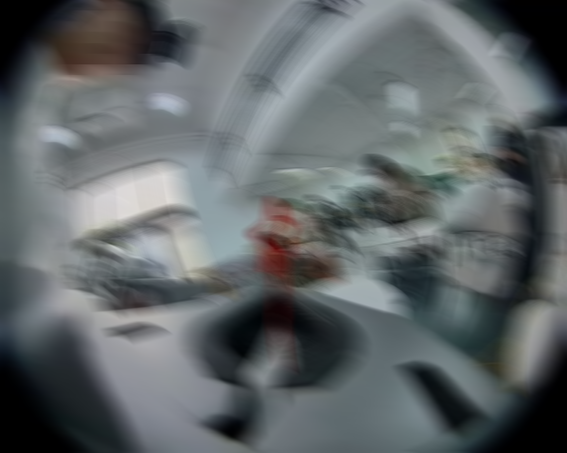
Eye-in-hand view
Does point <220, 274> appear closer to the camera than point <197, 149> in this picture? Yes
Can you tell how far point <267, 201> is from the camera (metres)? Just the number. 4.85
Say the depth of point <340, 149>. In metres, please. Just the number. 3.95
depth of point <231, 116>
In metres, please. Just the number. 2.68
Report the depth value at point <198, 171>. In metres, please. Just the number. 3.70
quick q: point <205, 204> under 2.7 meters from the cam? No
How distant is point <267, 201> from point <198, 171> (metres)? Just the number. 2.53
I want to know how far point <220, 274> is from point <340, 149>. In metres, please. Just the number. 5.20
